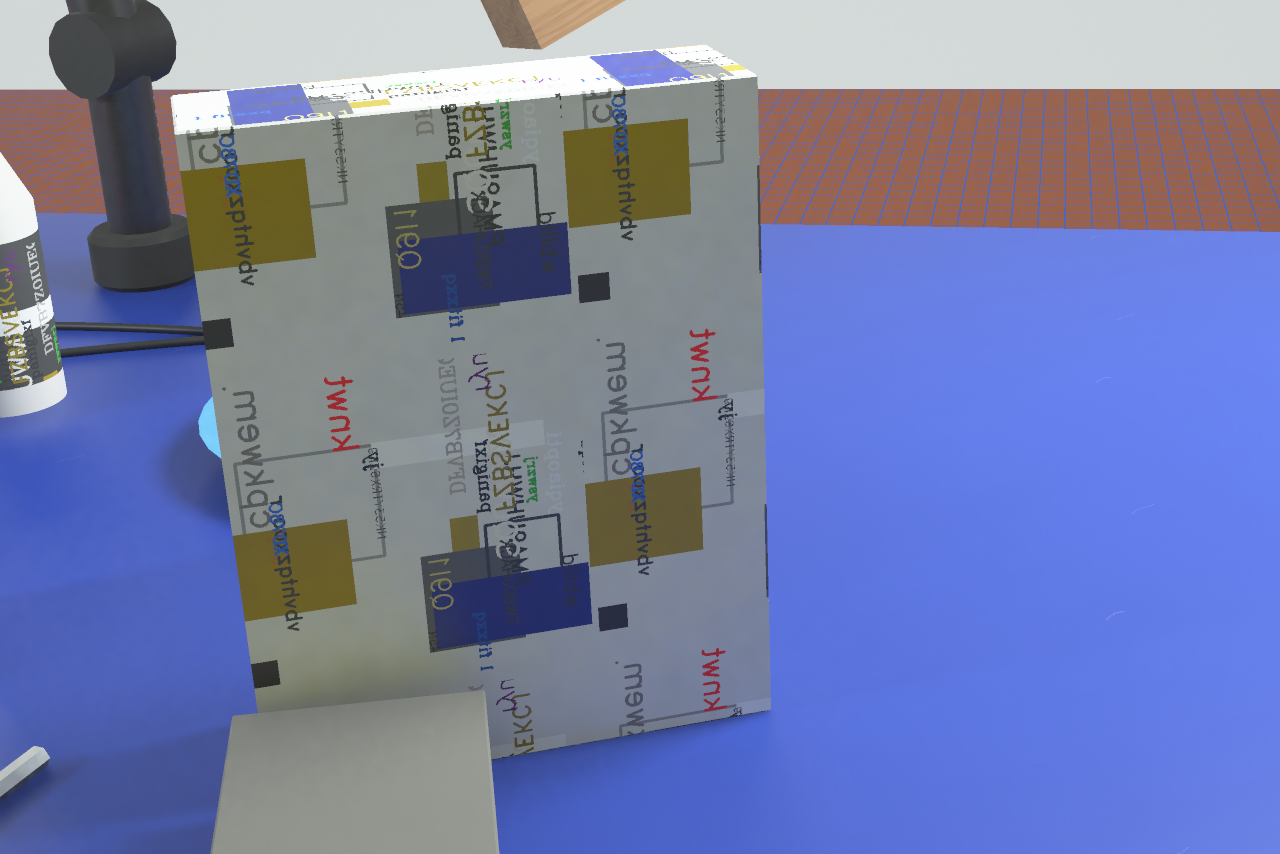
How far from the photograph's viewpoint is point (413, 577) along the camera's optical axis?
608 millimetres

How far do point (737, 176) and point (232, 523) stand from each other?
19.5cm

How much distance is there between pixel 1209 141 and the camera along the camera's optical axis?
4.358 m

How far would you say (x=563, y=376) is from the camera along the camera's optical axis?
1.955ft

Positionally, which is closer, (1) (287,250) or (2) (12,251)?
(1) (287,250)

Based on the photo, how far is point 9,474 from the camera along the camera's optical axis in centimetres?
90.0

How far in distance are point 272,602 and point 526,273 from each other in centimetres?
13.6

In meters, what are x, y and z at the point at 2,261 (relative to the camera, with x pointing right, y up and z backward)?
(-0.328, 0.085, -0.944)

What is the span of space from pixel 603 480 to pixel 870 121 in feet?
13.827

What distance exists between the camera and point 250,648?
0.602 m

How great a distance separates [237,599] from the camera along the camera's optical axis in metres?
0.764

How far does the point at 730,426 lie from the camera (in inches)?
24.32

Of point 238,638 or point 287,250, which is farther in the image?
point 238,638

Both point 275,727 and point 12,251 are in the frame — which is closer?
point 275,727

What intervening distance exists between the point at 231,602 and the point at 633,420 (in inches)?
9.44

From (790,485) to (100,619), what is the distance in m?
0.309

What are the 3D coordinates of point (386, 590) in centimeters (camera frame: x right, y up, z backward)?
(-8.4, -5.4, -60.7)

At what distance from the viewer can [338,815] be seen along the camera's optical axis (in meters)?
0.545

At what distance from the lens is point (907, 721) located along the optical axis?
25.70 inches

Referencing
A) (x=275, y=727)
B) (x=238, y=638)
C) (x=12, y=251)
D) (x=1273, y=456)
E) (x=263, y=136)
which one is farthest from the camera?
(x=12, y=251)

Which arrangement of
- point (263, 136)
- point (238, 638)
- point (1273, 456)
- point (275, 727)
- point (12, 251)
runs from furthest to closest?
point (12, 251) > point (1273, 456) > point (238, 638) > point (275, 727) > point (263, 136)

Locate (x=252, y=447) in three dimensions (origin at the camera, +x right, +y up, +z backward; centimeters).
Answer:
(-12.2, -0.6, -57.8)

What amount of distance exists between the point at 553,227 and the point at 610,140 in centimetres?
3.2
